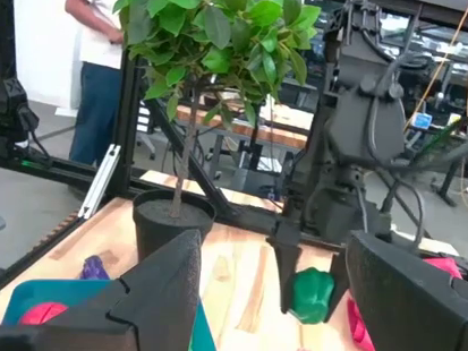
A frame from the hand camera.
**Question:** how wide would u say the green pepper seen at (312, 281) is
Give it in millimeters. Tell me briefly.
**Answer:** The width of the green pepper seen at (312, 281) is 37mm.

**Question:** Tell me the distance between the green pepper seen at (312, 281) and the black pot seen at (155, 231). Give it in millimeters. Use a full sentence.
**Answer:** The 3D distance between the green pepper seen at (312, 281) and the black pot seen at (155, 231) comes to 226mm.

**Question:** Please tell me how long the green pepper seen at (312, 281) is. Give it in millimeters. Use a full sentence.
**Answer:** The longest visible dimension of the green pepper seen at (312, 281) is 52mm.

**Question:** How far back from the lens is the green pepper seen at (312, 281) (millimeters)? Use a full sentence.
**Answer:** The green pepper seen at (312, 281) has a depth from the camera of 361mm.

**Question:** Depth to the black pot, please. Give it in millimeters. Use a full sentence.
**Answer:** The distance between the lens and the black pot is 488mm.

